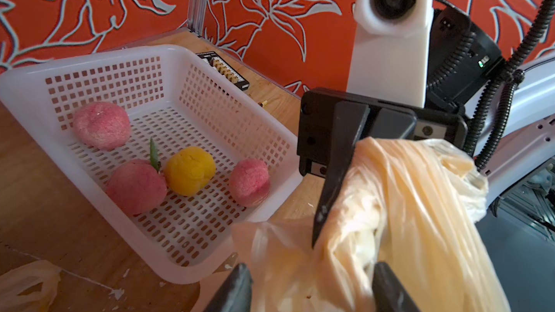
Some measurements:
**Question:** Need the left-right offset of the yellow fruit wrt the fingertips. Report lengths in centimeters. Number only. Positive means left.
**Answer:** +17.4

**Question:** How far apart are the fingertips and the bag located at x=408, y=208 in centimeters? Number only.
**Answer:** 4.3

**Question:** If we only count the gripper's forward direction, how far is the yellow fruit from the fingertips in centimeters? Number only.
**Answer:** 24.5

